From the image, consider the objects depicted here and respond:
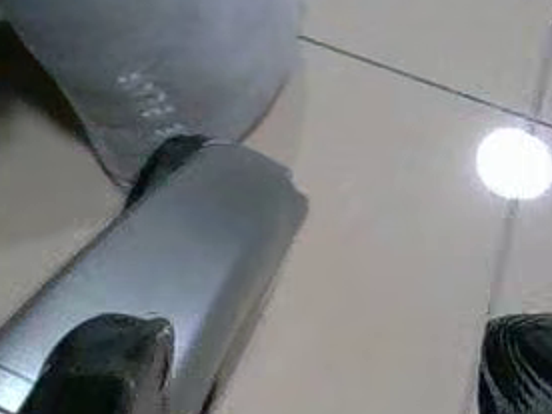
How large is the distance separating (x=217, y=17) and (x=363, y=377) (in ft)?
1.08

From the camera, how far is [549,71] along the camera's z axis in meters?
0.85

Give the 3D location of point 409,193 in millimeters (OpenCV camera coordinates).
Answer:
(125, -12, 779)

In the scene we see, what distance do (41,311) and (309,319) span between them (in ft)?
1.59

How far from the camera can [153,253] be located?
28.8 cm

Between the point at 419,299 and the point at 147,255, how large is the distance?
49.6 cm

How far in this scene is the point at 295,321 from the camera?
721 mm

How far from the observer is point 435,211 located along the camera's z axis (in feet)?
2.55

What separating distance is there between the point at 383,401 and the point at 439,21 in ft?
1.28

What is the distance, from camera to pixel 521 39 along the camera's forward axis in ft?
2.81

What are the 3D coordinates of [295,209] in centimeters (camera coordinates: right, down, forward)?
(0.9, 0.2, 39.4)

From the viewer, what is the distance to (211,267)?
0.971 feet

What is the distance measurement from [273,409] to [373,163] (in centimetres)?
25.2

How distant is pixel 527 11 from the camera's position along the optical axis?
0.87 m

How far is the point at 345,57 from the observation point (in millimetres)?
818

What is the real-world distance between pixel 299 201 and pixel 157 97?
0.808 feet

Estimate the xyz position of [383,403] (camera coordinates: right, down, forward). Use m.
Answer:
(0.093, 0.173, 0.708)

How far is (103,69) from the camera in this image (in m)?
0.58
